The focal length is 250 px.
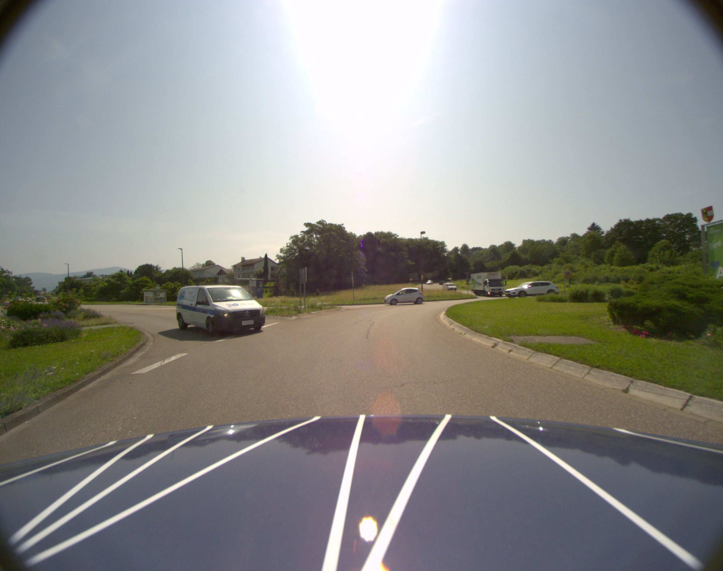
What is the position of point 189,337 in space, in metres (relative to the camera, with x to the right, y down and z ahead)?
(-6.56, 1.87, 9.61)

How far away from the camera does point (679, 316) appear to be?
540 cm

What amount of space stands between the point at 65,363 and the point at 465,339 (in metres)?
10.2

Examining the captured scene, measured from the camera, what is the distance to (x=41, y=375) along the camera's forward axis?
5.25 m

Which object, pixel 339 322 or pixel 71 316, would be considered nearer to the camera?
pixel 339 322

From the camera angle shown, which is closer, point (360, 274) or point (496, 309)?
point (496, 309)

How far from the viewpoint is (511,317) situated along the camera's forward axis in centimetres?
1005

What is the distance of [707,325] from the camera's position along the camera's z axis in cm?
535

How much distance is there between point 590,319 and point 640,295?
5.29ft

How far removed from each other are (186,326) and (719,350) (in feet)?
49.1

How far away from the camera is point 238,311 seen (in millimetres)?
9084

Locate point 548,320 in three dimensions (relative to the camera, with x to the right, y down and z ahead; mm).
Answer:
(6425, 1124, 8797)

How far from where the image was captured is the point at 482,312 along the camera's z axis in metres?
12.3

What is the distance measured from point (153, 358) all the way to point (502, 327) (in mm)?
10088

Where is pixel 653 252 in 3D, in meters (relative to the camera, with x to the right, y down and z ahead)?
(86.10, -10.70, 75.12)

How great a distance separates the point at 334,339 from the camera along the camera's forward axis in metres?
8.30

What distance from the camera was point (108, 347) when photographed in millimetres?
7748

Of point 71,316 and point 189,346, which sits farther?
point 71,316

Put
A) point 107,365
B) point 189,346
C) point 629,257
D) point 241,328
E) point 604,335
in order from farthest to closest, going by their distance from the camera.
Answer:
point 629,257 > point 241,328 > point 189,346 > point 604,335 > point 107,365

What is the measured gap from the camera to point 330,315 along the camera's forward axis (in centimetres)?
1605

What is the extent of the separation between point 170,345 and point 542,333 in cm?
1147

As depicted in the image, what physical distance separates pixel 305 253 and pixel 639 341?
67.3 m

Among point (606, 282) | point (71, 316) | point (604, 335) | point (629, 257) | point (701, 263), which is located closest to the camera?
point (604, 335)
